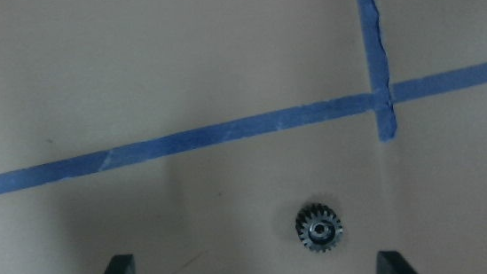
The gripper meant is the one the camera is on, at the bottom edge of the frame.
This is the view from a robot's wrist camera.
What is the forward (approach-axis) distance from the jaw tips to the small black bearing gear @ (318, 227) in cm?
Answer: ~4.7 cm
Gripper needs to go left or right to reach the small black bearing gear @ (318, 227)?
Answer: Right
